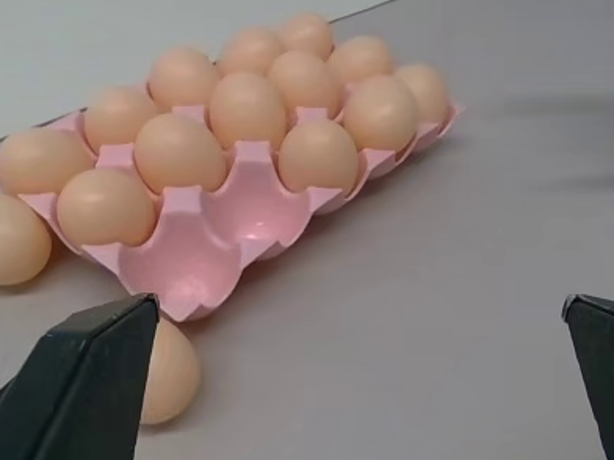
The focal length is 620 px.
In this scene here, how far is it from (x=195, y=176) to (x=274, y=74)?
0.089m

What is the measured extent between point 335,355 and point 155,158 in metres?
0.116

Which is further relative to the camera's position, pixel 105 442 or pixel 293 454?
pixel 293 454

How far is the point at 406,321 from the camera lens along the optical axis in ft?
0.881

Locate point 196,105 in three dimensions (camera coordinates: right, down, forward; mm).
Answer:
(-55, -62, 316)

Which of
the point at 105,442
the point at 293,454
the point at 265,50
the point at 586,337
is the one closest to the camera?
the point at 105,442

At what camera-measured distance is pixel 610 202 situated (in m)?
0.346

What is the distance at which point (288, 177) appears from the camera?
288 mm

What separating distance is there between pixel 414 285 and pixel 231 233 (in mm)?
88

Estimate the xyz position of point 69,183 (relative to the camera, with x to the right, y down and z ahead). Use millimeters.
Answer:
(-96, -19, 252)

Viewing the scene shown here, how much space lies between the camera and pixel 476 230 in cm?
32.1

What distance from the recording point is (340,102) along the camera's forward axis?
0.349 meters

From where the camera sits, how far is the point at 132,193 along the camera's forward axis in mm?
261

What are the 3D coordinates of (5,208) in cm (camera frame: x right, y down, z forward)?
(-12.3, -0.8, 25.1)

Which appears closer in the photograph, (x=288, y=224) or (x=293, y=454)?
(x=293, y=454)

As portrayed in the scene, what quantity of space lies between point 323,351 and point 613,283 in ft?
0.490

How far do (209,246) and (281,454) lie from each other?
0.309 feet

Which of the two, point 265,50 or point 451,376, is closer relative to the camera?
point 451,376

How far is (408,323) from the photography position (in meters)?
0.268

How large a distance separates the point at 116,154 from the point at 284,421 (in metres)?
0.143

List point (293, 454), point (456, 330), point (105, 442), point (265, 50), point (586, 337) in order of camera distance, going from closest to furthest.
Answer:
point (105, 442), point (586, 337), point (293, 454), point (456, 330), point (265, 50)

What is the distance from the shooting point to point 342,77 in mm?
366

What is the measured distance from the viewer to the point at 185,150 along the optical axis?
0.916ft
